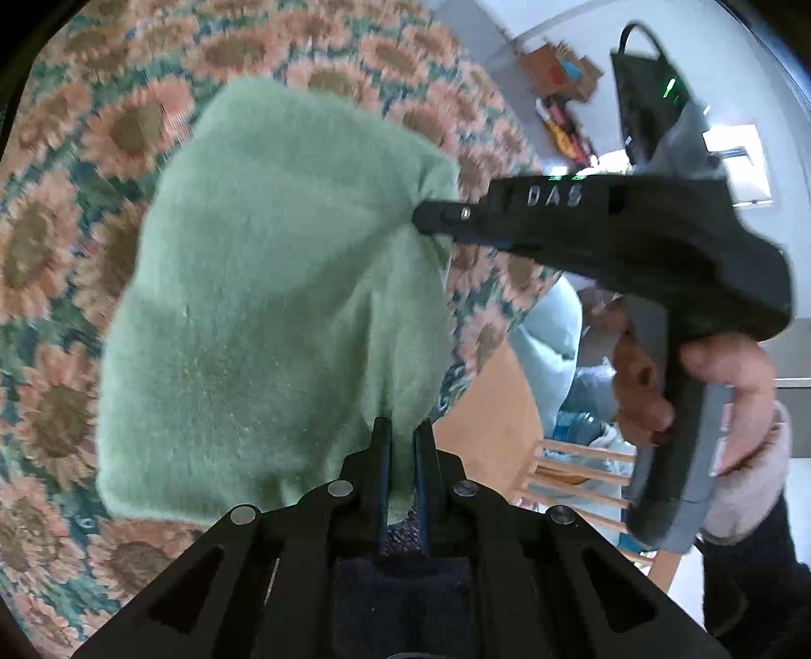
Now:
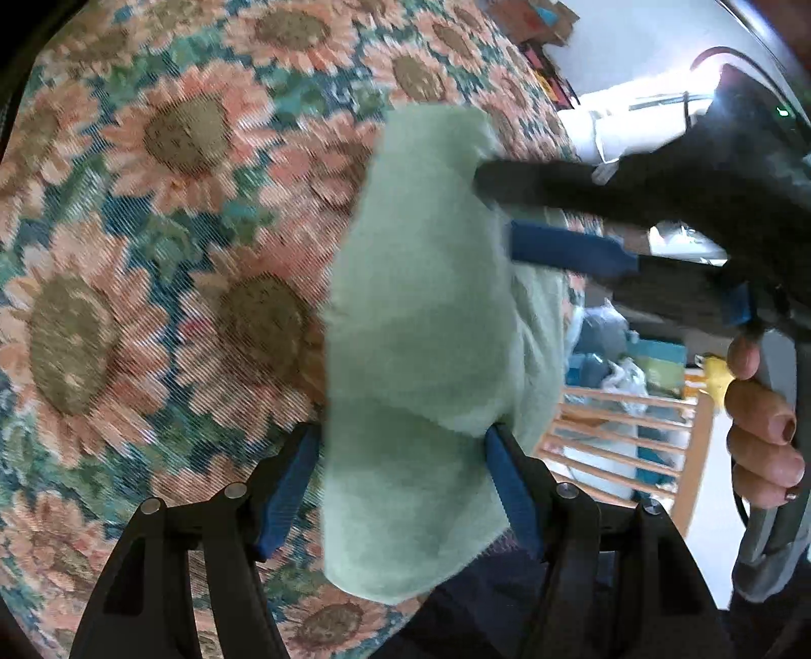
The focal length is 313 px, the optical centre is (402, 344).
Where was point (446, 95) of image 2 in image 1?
[363, 101]
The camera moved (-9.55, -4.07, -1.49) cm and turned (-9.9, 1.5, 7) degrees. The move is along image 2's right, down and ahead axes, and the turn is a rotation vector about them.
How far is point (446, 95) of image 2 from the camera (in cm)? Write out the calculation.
Match in image 1: (363, 101)
Lens distortion: too large to triangulate
Depth: about 17.5 cm
